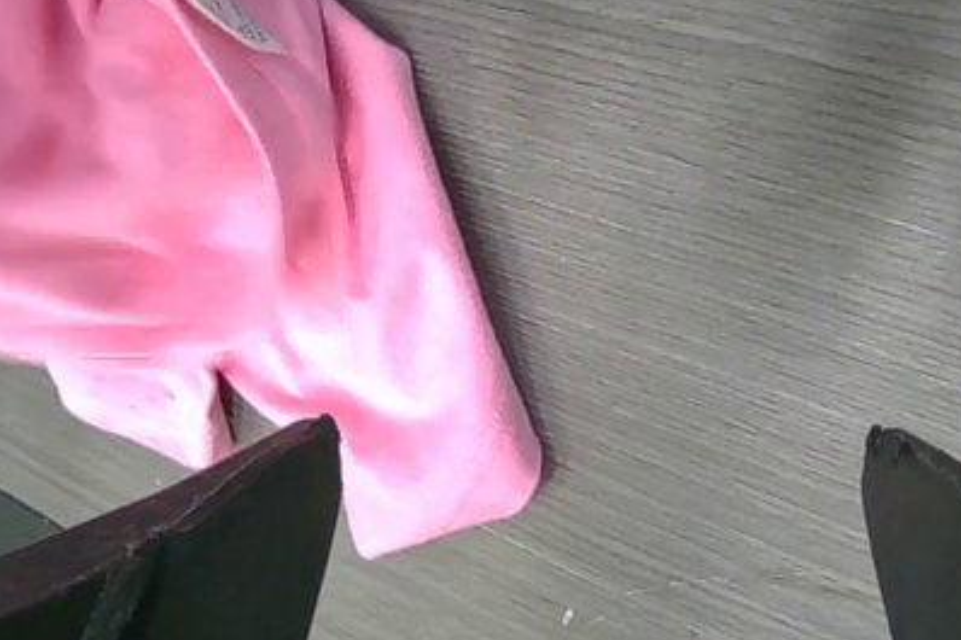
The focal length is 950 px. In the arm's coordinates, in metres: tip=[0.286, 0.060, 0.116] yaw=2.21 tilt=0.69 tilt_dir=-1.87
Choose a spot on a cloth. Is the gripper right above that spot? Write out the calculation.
Cloth: at (138, 172)
Spot straight below the gripper: (782, 281)
Gap right in the image ≈ -0.179 m
Gap up in the image ≈ 0.019 m
Image right, in the arm's axes = (cos(yaw), sin(yaw)) = (cos(2.21), sin(2.21)) = (-0.597, 0.803)
Image up, in the arm's axes = (-sin(yaw), cos(yaw)) = (-0.803, -0.597)
Move = gap right * image right + gap up * image up = -0.179 * (-0.597, 0.803) + 0.019 * (-0.803, -0.597) = (0.092, -0.155) m
Goal = tip + move = (0.286, 0.060) + (0.092, -0.155) = (0.378, -0.095) m
Length of the move = sqrt(0.092^2 + (-0.155)^2) = 0.180 m
Lined up (within 0.02 m)? 0.180 >= 0.02, so no
